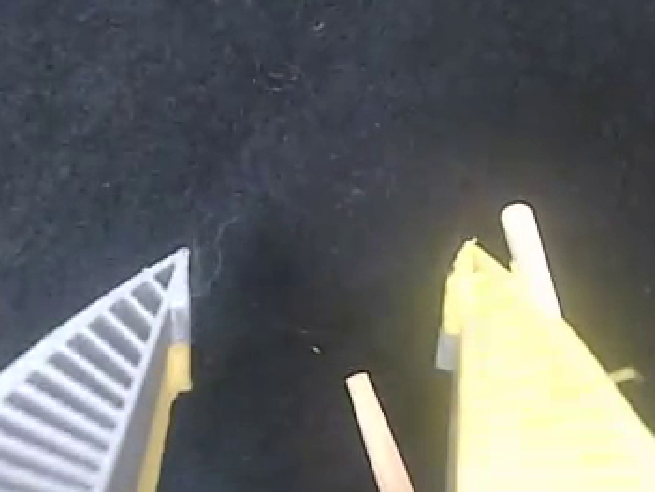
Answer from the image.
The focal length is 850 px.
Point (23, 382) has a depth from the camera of 9.8 centimeters.
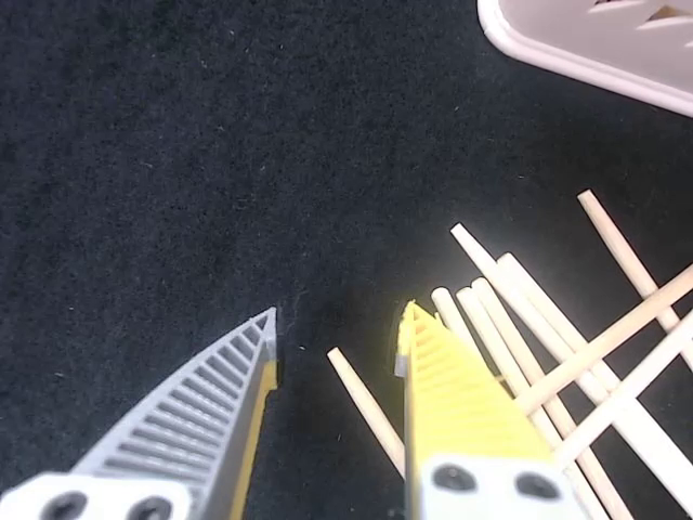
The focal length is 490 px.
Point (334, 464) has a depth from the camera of 14.6 centimeters.
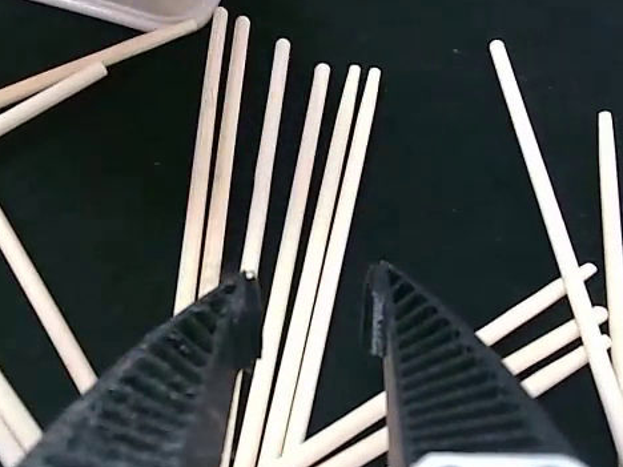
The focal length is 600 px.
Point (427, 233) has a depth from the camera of 20.8 centimeters.
